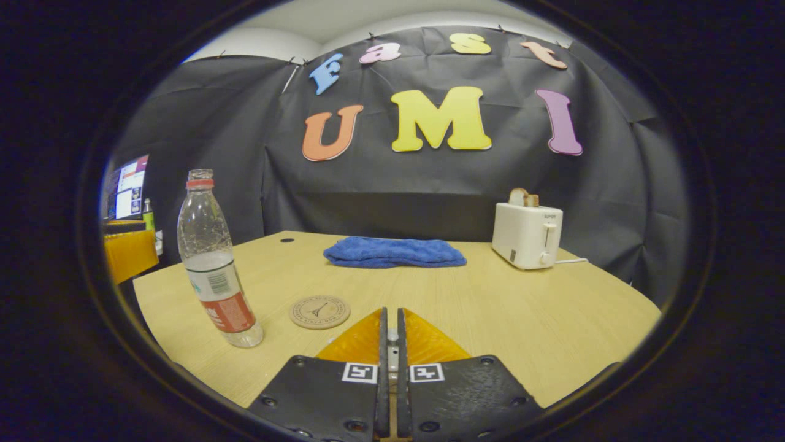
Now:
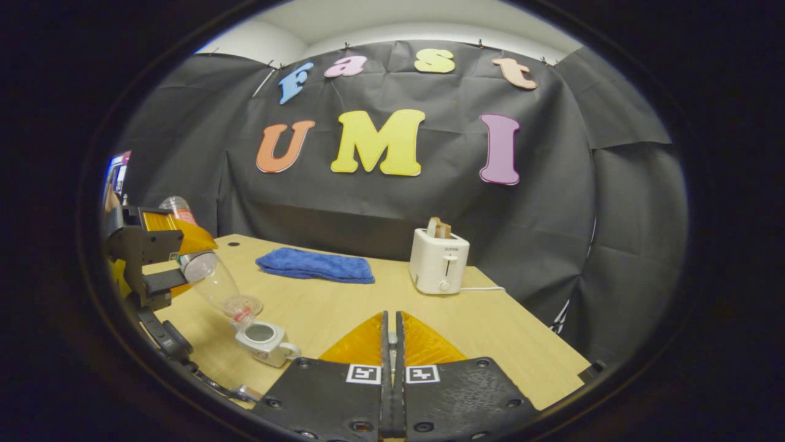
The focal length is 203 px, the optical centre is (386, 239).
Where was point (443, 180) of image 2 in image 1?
[515, 152]
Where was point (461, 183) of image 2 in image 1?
[533, 155]
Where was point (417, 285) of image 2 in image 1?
[514, 261]
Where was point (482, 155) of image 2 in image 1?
[547, 127]
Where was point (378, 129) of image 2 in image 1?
[437, 106]
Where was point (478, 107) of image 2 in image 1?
[527, 84]
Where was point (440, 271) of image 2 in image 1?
[540, 241]
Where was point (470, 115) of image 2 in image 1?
[524, 91]
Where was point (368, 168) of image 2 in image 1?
[434, 145]
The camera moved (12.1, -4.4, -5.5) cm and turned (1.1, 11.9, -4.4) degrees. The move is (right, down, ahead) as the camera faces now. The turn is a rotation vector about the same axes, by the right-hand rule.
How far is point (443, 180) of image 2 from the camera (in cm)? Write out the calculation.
Same point in image 1: (515, 152)
Lens distortion: too large to triangulate
Depth by eye ~ 59.2 cm
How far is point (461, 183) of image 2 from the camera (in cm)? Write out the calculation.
Same point in image 1: (533, 155)
Lens distortion: too large to triangulate
Depth by eye ~ 57.8 cm
